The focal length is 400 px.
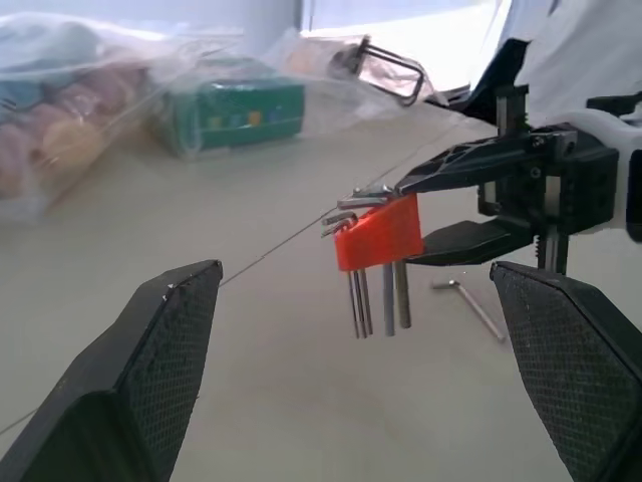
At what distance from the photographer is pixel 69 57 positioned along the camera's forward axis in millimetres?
387

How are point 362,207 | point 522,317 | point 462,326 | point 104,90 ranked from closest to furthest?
1. point 522,317
2. point 362,207
3. point 462,326
4. point 104,90

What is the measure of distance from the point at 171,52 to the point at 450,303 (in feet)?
1.36

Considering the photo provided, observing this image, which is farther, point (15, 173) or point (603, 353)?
point (15, 173)

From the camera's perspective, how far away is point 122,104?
40.1 cm

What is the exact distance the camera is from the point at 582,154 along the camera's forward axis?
0.594 feet

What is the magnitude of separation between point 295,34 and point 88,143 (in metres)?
0.44

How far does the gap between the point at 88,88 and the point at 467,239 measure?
0.38 m

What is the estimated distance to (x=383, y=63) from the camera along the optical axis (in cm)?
68.0

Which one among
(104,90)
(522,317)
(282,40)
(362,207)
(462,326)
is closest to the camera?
(522,317)

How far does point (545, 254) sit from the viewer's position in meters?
0.20

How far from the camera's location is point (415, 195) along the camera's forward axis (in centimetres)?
16.1

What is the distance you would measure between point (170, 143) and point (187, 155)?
0.02 m

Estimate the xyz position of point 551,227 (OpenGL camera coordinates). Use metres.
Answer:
(0.111, 0.008, -0.193)

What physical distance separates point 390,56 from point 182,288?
72.3cm

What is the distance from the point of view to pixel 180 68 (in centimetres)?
43.5

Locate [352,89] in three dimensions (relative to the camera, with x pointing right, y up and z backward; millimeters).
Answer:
(45, 234, -605)

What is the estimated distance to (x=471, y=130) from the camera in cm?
68.2

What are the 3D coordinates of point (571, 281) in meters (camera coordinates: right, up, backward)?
(0.048, -0.007, -0.077)

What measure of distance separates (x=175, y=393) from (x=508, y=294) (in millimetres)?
77

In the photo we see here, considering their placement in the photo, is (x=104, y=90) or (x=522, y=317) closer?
(x=522, y=317)

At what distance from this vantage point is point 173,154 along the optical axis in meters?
0.46

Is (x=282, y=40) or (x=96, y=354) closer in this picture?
(x=96, y=354)
